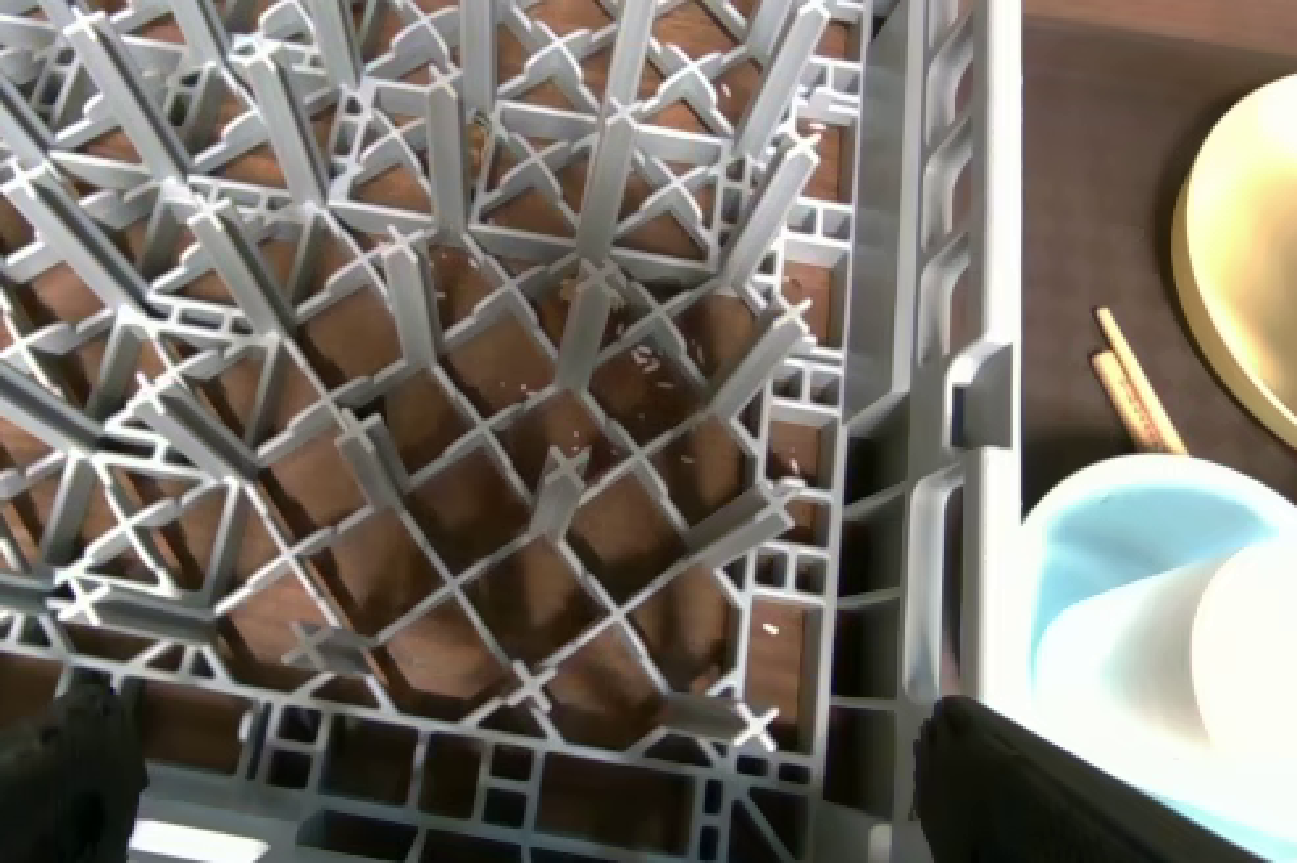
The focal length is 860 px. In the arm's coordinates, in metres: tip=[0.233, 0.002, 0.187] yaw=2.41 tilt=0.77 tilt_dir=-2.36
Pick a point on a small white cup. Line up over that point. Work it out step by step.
Small white cup: pixel (1285, 711)
Where the gripper would land: (491, 717)
Error right in the image: about 0.187 m
Error up in the image: about 0.004 m
Image right, in the arm's axes = (cos(yaw), sin(yaw)) = (cos(2.41), sin(2.41)) = (-0.744, 0.668)
Image up, in the arm's axes = (-sin(yaw), cos(yaw)) = (-0.668, -0.744)
Move = error right * image right + error up * image up = 0.187 * (-0.744, 0.668) + 0.004 * (-0.668, -0.744) = (-0.142, 0.122) m
Goal = tip + move = (0.233, 0.002) + (-0.142, 0.122) = (0.091, 0.124) m
Distance to move = sqrt((-0.142)^2 + 0.122^2) = 0.187 m
Lined up to begin with (within 0.02 m)? 0.187 >= 0.02, so no
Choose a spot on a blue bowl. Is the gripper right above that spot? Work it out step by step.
Blue bowl: pixel (1111, 527)
Where the gripper would land: (491, 717)
Error right in the image: about 0.202 m
Error up in the image: about 0.061 m
Image right, in the arm's axes = (cos(yaw), sin(yaw)) = (cos(2.41), sin(2.41)) = (-0.744, 0.668)
Image up, in the arm's axes = (-sin(yaw), cos(yaw)) = (-0.668, -0.744)
Move = error right * image right + error up * image up = 0.202 * (-0.744, 0.668) + 0.061 * (-0.668, -0.744) = (-0.191, 0.090) m
Goal = tip + move = (0.233, 0.002) + (-0.191, 0.090) = (0.042, 0.092) m
Distance to move = sqrt((-0.191)^2 + 0.090^2) = 0.211 m
Lined up (within 0.02 m)? 0.211 >= 0.02, so no
